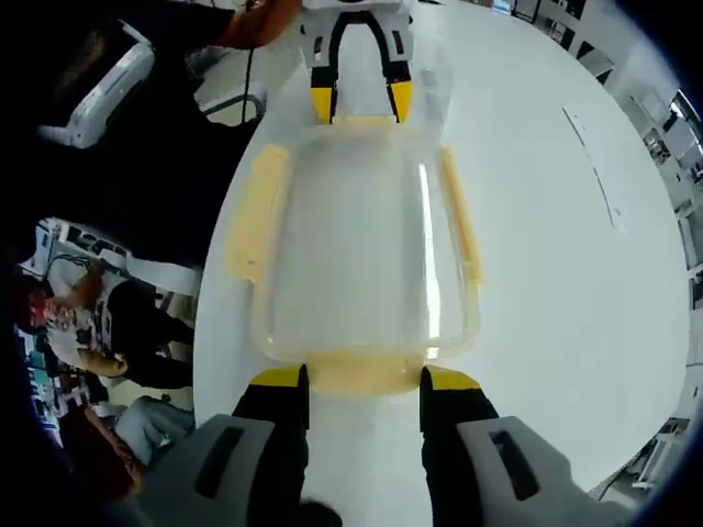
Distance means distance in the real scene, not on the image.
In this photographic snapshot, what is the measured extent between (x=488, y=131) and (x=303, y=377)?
0.348 metres

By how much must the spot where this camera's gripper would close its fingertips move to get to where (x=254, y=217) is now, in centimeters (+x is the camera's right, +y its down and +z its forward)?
(-8.7, -9.0, 1.7)

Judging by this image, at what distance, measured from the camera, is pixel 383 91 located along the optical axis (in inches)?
11.19

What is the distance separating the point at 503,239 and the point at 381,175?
145 millimetres

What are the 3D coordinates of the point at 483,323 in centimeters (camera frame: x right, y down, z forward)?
(11.2, 5.2, 19.1)

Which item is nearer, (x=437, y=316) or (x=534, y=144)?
(x=437, y=316)

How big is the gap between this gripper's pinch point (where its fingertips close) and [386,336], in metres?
0.052

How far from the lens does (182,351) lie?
82.4 cm

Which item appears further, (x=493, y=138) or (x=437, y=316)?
(x=493, y=138)

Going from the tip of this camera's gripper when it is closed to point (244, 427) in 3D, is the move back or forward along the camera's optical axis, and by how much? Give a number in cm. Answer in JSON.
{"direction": "back", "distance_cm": 7.4}

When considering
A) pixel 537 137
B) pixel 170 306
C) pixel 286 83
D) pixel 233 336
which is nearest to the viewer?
pixel 233 336

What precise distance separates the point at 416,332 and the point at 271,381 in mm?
125

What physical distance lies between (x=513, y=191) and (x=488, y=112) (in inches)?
6.03

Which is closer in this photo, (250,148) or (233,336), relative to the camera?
(233,336)

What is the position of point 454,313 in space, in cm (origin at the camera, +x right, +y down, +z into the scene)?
(7.8, 4.0, 18.8)

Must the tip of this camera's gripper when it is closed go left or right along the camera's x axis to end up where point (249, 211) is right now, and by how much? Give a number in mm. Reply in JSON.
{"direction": "left", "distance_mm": 90}

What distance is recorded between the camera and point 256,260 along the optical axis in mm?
142

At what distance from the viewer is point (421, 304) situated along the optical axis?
0.612 ft

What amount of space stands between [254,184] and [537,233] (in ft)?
0.927

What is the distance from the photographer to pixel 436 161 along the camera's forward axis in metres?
0.237

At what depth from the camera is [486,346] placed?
0.186 metres

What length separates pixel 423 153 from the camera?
24.2 cm

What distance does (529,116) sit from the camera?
253 mm

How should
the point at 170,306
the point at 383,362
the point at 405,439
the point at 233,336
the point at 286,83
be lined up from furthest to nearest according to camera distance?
1. the point at 170,306
2. the point at 286,83
3. the point at 233,336
4. the point at 405,439
5. the point at 383,362

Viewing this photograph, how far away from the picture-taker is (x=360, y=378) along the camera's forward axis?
110 mm

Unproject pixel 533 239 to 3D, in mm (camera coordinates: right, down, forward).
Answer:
(187, -31, 205)

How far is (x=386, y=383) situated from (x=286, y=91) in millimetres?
459
